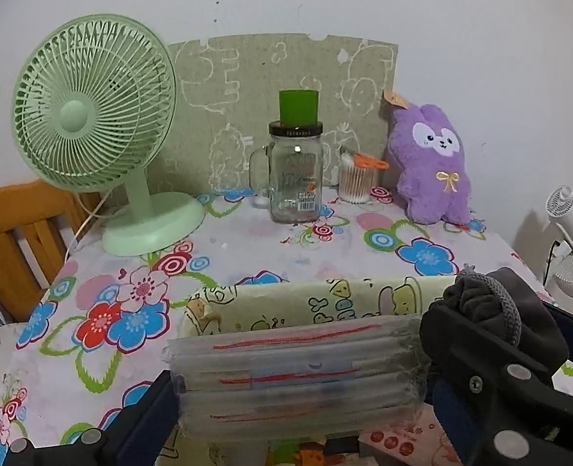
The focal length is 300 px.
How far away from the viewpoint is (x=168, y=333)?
0.265 metres

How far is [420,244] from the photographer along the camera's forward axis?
0.387 metres

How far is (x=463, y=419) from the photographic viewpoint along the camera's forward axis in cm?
5.9

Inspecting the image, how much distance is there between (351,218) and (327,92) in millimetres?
225

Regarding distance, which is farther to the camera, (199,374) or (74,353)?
(74,353)

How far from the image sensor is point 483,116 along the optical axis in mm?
494

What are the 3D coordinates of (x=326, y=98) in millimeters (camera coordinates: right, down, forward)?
(64, -234, 481)

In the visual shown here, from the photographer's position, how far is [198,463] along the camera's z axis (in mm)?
104

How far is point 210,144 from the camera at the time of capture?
0.507m

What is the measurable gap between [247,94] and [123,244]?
306 millimetres

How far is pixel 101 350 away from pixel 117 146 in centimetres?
21.2

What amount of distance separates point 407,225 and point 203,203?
1.104 ft

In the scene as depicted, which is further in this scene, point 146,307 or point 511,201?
point 511,201

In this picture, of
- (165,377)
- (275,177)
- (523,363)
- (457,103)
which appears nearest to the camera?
(523,363)

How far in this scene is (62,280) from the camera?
0.342 meters

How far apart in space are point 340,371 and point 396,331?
1.06 inches

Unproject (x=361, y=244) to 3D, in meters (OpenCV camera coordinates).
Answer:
(0.098, 0.014, 0.388)

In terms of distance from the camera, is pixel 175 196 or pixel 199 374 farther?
pixel 175 196

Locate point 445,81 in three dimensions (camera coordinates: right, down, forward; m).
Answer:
(0.288, -0.302, 0.461)

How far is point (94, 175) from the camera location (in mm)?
297

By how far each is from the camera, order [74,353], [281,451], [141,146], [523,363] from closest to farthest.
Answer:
[523,363] < [281,451] < [74,353] < [141,146]

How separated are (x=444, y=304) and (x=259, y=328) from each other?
114 mm

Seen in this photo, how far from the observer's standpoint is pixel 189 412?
0.094 m
